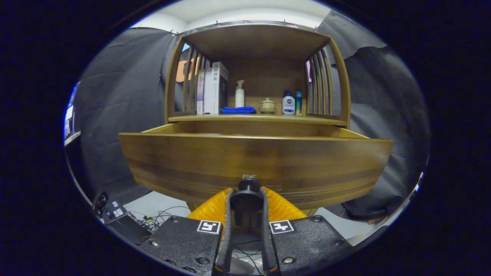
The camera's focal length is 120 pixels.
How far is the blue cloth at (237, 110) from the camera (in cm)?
50.2
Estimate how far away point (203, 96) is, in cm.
47.1
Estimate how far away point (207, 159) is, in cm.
13.8
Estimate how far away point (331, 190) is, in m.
0.143
